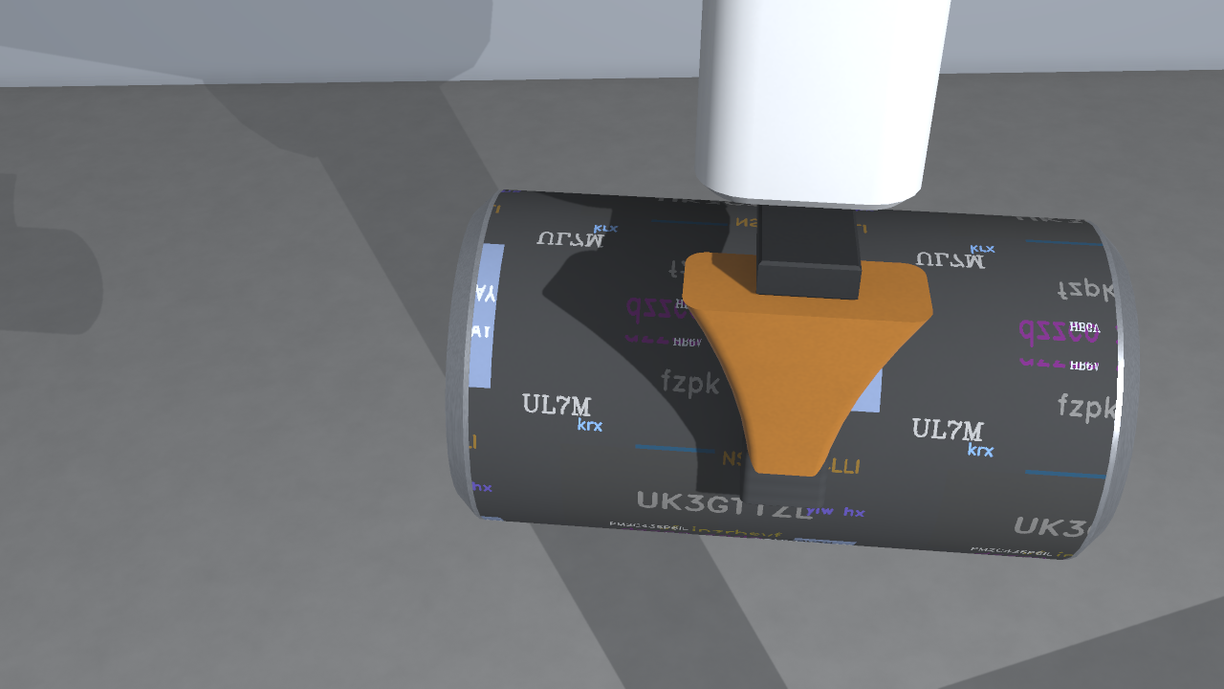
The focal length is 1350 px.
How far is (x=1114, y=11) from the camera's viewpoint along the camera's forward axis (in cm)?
296.8

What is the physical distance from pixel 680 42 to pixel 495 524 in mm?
1552

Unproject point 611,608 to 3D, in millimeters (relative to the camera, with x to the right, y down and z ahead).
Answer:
(-1, 343, 1757)

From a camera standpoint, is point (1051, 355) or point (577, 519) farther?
point (577, 519)

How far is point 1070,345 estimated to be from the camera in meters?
0.233

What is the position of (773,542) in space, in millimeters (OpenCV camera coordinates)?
(220, 269, 1844)

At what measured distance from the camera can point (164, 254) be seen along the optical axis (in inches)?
101.62

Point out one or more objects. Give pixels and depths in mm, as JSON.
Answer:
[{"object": "can", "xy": [658, 418], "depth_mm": 238}]

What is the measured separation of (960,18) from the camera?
3.006 metres

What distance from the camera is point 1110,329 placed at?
0.233 m

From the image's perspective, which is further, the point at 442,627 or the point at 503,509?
the point at 442,627

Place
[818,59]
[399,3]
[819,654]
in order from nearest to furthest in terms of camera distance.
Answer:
1. [818,59]
2. [819,654]
3. [399,3]

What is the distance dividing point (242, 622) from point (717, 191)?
1.682 meters

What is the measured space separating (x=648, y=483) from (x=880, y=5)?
0.096 m

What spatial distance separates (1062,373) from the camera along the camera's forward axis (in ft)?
0.762

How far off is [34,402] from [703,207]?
217.2 centimetres

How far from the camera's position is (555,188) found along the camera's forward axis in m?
2.718

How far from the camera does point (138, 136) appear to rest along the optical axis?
3025 millimetres
